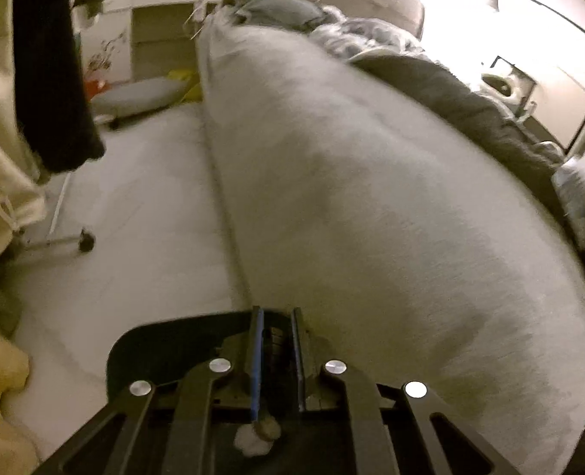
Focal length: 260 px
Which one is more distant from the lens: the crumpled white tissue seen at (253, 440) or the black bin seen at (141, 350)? Of the crumpled white tissue seen at (253, 440) and the black bin seen at (141, 350), the one farther from the camera is the crumpled white tissue.
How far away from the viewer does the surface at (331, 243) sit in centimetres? From the viewpoint of this photo, the surface at (331, 243) is 22.7 centimetres away.
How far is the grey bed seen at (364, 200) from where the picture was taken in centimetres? The grey bed seen at (364, 200) lies at roughly 21.5 centimetres from the camera.
